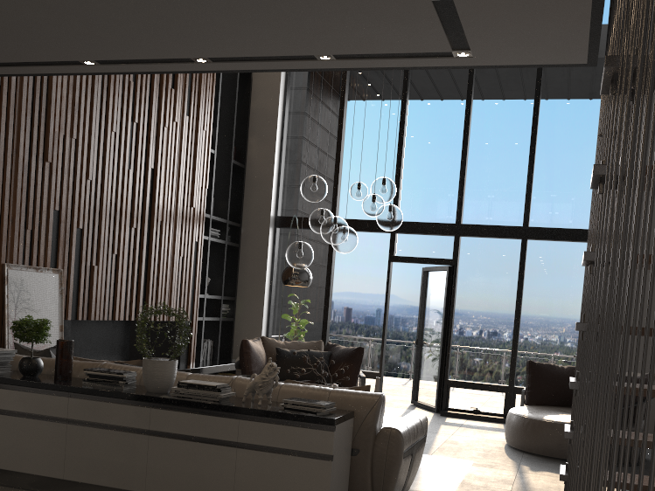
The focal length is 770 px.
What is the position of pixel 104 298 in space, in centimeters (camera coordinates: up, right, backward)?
(-52, -217, -745)

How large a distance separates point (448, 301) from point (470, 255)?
2.20ft

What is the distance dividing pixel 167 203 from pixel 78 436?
426 cm

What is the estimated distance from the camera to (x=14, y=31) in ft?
14.0

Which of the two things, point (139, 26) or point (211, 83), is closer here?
point (139, 26)

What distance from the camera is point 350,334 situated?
1051 centimetres

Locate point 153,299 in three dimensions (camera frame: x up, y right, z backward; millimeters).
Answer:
(-586, -1890, -8298)

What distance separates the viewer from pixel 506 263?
9980 mm

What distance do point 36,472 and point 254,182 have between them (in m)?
6.64

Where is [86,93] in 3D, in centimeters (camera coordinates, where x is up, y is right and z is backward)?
(135, -217, -711)

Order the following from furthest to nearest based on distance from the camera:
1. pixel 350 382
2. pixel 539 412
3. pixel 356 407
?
pixel 350 382, pixel 539 412, pixel 356 407

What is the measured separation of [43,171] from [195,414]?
3.15m

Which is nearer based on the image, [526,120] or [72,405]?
[72,405]

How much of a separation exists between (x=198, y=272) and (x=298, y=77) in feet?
11.2

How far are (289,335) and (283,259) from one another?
1069 millimetres

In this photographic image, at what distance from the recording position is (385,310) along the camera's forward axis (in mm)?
10285

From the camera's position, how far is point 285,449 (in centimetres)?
420

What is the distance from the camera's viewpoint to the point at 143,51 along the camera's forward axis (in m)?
4.42

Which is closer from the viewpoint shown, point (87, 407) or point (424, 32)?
point (424, 32)

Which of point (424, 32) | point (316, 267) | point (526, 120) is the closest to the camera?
point (424, 32)

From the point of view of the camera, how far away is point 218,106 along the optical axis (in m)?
10.0

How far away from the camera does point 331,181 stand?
10.8m

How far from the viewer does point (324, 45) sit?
161 inches
